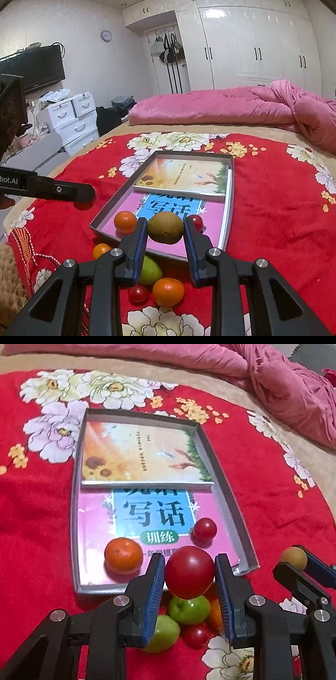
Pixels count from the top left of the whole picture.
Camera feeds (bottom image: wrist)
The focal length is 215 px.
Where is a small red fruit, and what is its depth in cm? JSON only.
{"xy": [204, 530], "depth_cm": 27.7}
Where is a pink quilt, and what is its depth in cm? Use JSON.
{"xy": [196, 347], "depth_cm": 61.2}
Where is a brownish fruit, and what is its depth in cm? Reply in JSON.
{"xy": [293, 558], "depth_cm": 15.8}
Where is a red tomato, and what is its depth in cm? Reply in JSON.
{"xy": [190, 571], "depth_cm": 11.0}
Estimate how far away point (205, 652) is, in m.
0.212
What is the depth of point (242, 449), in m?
0.450
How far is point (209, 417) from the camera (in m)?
0.471
